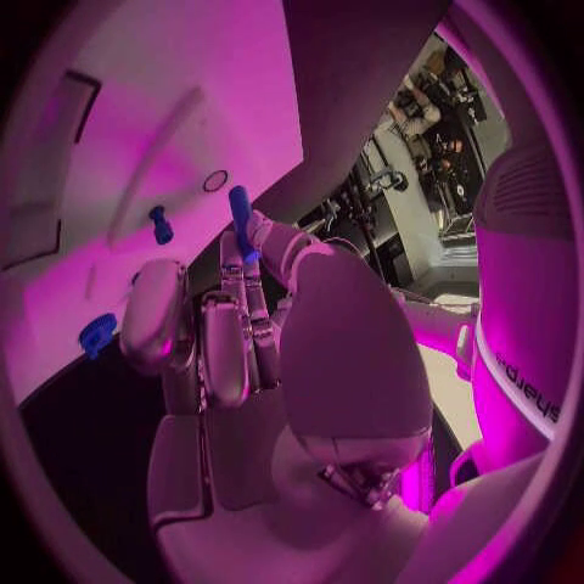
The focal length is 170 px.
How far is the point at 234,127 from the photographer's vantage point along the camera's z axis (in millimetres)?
86

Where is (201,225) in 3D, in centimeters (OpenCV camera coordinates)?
(-10.0, -6.0, 16.6)

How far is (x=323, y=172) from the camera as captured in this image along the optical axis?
292 mm

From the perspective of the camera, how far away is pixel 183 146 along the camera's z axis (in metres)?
0.07

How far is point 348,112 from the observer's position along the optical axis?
142 mm

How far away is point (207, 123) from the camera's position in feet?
0.23

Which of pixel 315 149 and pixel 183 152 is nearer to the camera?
pixel 183 152

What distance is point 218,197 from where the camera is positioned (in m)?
0.14

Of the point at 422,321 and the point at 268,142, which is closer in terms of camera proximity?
the point at 268,142

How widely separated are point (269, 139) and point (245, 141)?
2.6 cm

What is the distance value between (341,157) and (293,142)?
0.571 feet

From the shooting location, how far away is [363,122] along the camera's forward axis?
17.6 centimetres

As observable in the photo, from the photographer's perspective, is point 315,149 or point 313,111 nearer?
point 313,111

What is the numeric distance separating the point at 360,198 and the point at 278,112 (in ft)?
1.76

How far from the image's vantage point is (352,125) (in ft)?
0.57

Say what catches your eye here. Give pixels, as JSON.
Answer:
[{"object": "small blue peg", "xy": [242, 219]}]

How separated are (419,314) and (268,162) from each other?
45.2 cm

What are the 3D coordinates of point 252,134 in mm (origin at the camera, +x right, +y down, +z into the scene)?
(-28, -97, 103)
